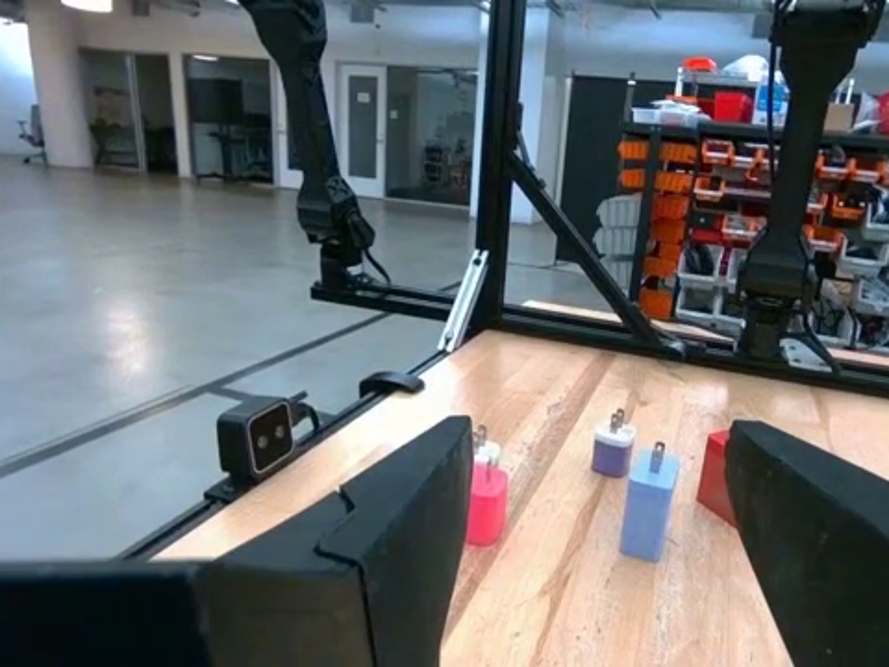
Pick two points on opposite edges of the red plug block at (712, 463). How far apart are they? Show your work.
Real size ≈ 5.9 cm
Opposite edges: (710, 433), (716, 513)
Apparent size = √((716 - 710)² + (513 - 433)²) = 80 px
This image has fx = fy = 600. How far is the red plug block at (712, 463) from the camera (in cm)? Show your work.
Distance = focal length · real size / apparent size = 600 · 5.9 / 80 = 44.2 cm
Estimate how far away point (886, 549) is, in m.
0.064
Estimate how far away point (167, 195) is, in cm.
524.7
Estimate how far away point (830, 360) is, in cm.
73.4
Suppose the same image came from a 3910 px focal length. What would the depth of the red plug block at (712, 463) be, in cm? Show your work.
Distance = focal length · real size / apparent size = 3910 · 5.9 / 80 = 288.4 cm
